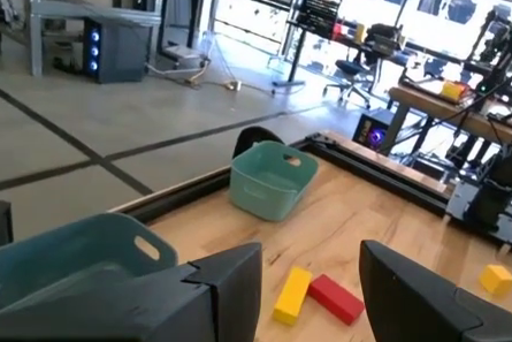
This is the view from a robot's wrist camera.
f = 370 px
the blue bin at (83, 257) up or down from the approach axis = down
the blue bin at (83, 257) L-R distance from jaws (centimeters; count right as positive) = -19.5
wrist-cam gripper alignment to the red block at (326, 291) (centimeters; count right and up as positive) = [4.6, -19.0]
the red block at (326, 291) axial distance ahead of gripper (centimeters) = 25.8
